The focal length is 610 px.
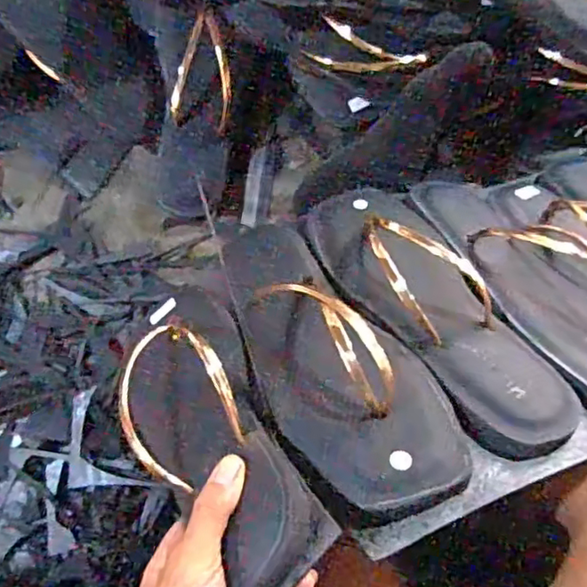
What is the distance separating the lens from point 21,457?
0.542m

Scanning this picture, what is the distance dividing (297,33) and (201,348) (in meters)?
0.369

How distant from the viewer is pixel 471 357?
39.6cm

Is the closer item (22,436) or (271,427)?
(271,427)

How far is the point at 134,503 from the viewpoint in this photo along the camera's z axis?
1.714 feet

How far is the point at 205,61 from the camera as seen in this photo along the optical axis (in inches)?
23.34

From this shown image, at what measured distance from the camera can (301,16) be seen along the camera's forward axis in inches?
23.17

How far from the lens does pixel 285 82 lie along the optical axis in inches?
24.03

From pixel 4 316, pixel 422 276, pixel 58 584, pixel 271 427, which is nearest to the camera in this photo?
pixel 271 427

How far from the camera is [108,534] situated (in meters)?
0.518

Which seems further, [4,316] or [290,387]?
[4,316]

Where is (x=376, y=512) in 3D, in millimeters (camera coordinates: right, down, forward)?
(45, 119, 332)

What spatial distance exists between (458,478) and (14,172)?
54.6 centimetres

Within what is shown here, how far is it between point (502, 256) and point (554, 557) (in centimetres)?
22.4

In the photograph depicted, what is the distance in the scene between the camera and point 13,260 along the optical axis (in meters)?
0.614

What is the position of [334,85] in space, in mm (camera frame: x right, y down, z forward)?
(41, -208, 611)

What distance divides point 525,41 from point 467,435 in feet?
1.412

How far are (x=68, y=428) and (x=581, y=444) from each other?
41.5cm

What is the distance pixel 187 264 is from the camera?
0.614 metres

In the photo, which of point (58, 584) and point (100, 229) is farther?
point (100, 229)

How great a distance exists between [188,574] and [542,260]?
1.195 ft

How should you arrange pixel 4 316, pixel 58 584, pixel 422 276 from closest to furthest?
pixel 422 276
pixel 58 584
pixel 4 316

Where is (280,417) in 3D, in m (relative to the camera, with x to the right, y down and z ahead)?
(-0.008, 0.076, 0.374)
